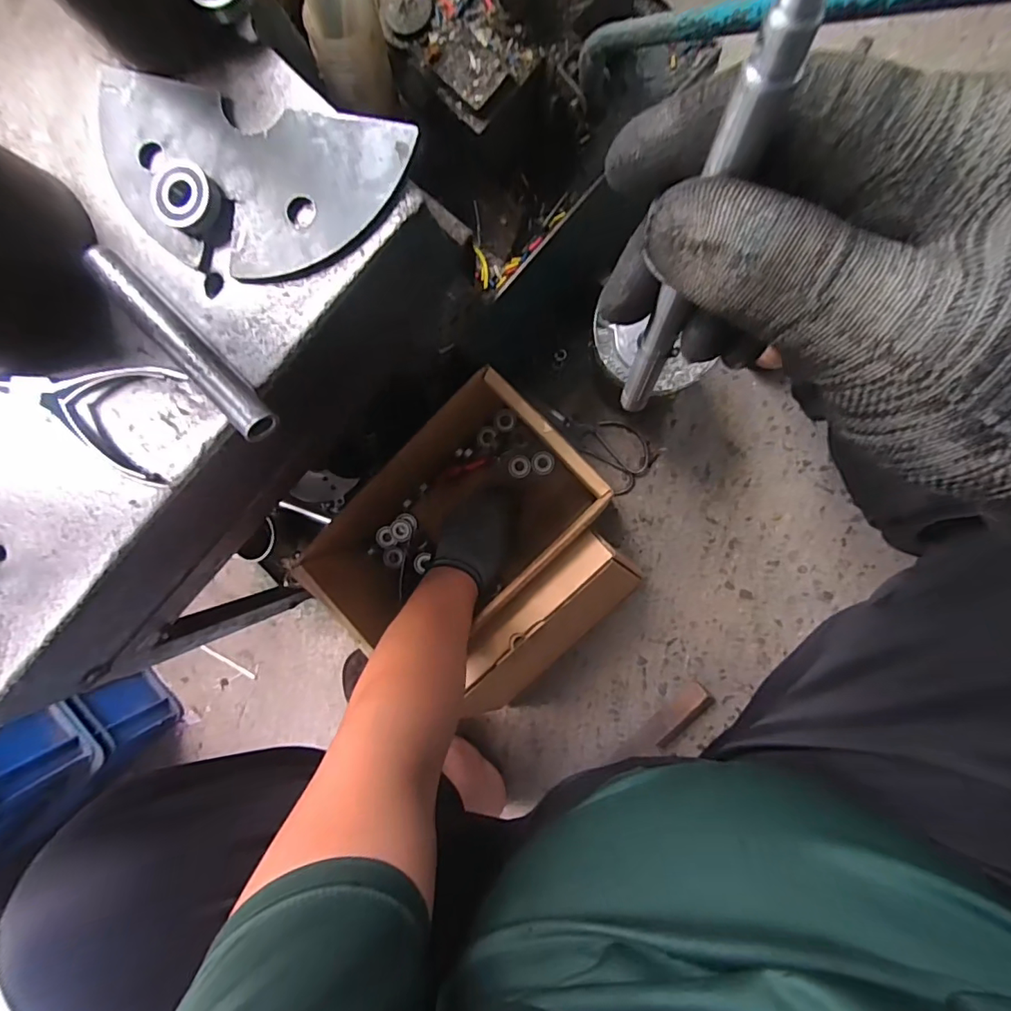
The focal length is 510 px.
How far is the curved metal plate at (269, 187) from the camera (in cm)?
29.2
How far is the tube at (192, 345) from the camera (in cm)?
29.3
